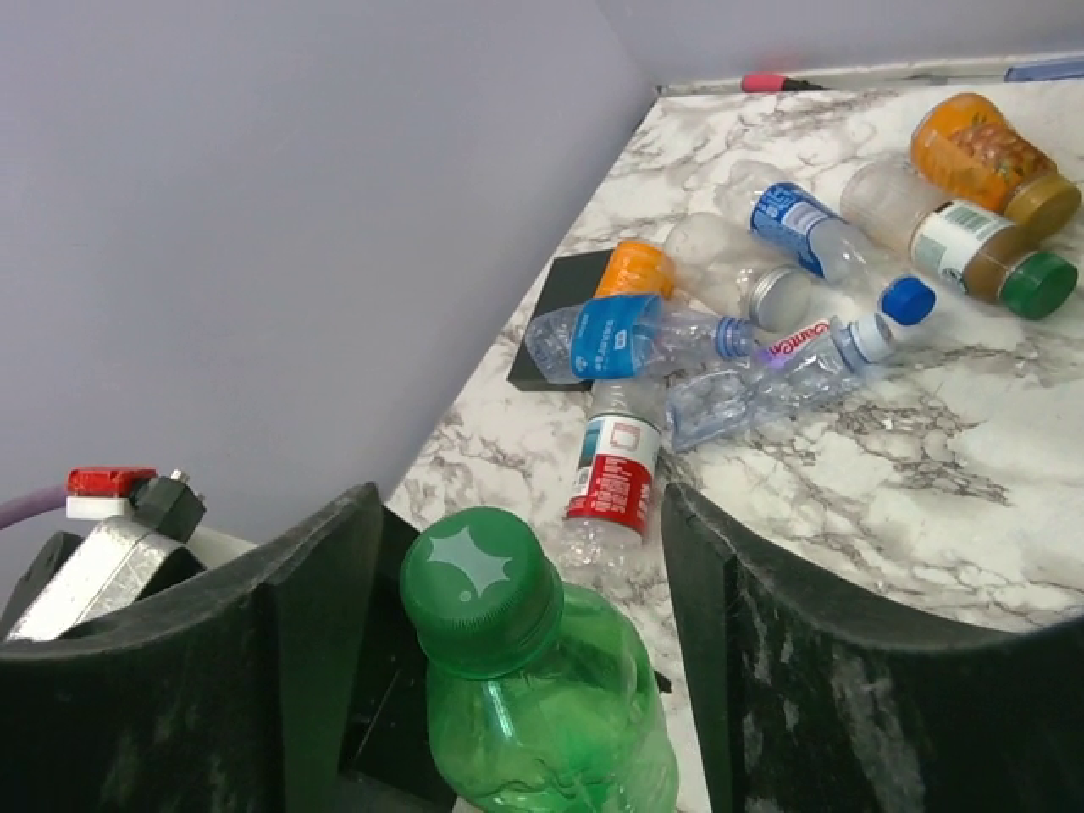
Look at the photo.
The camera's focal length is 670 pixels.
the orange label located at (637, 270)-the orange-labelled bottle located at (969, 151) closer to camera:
orange-labelled bottle
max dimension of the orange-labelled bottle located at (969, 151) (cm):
12
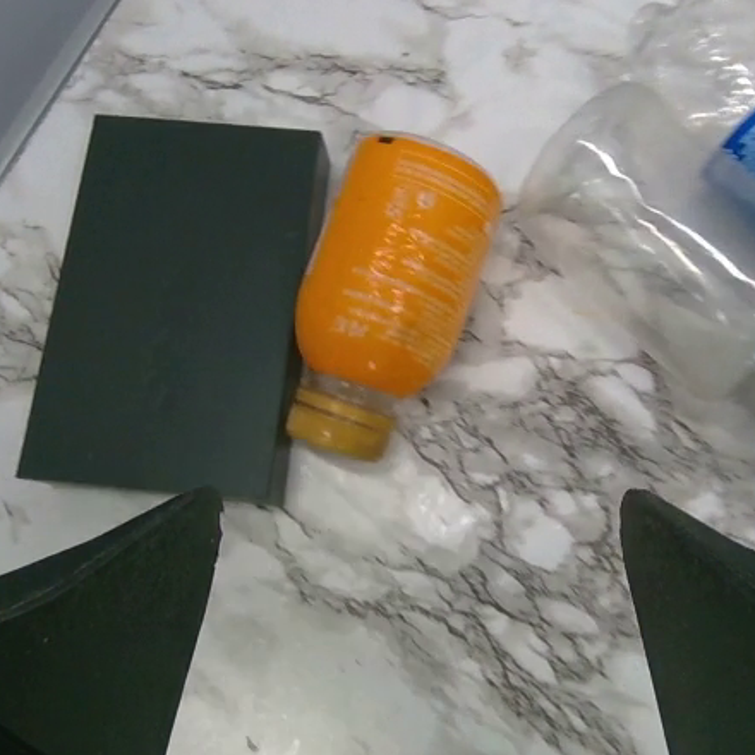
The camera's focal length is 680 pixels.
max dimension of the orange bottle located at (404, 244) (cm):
12
